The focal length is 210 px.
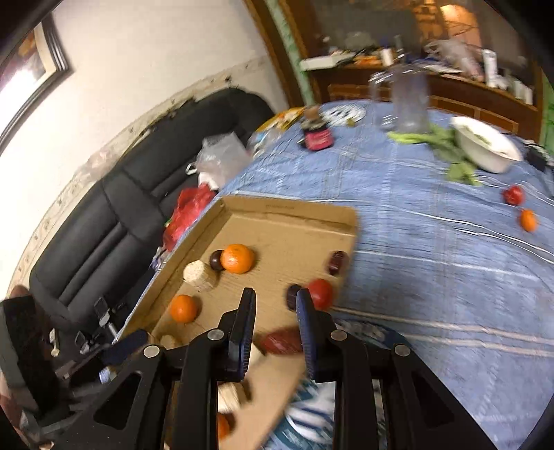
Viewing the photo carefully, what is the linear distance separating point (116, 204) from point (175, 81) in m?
0.792

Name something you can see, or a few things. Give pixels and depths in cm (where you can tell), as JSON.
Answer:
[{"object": "red fruit", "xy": [513, 196]}, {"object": "small orange", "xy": [528, 220]}, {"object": "red tomato", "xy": [321, 293], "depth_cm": 17.5}, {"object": "clear jug", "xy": [410, 100]}, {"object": "white bowl", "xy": [485, 145]}, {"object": "shallow cardboard tray", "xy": [277, 208], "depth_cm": 26.8}]

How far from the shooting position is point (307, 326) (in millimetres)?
85

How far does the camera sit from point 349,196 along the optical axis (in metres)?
0.274

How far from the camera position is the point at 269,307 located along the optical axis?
0.680 feet

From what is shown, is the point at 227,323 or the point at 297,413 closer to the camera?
the point at 227,323

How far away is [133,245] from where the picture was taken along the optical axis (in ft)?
2.780

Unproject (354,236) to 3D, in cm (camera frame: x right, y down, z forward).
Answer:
(9.3, -0.3, 23.3)

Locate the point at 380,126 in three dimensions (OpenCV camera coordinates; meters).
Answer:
(0.234, -0.249, 0.379)

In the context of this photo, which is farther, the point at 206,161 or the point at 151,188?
the point at 151,188

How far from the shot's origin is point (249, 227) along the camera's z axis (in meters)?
0.294

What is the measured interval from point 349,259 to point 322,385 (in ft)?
0.377

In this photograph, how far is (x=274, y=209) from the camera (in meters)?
0.271

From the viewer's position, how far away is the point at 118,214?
0.800 metres

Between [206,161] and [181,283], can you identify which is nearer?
[181,283]

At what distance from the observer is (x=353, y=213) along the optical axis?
0.689ft

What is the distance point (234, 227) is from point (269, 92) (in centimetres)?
144.4

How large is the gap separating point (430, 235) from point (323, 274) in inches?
5.31
